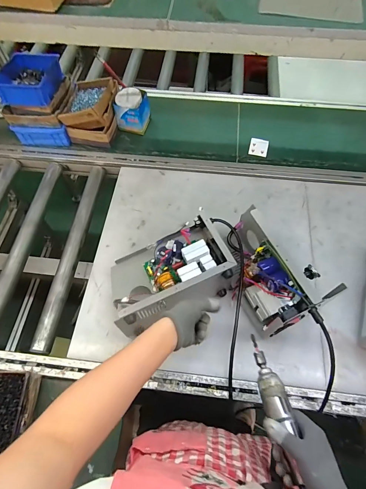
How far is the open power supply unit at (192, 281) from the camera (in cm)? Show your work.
Opposite edges: (114, 322), (231, 253)
Real size ≈ 30.9 cm
Apparent size = sqrt((231 - 114)^2 + (322 - 253)^2) = 136 px
Focal length ≈ 290 px
Depth = focal length * real size / apparent size = 290 * 30.9 / 136 = 65.9 cm
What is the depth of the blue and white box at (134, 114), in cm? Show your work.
Opposite edges: (132, 87), (132, 133)
Real size ≈ 15.6 cm
Apparent size = 133 - 87 = 46 px
Depth = focal length * real size / apparent size = 290 * 15.6 / 46 = 98.3 cm
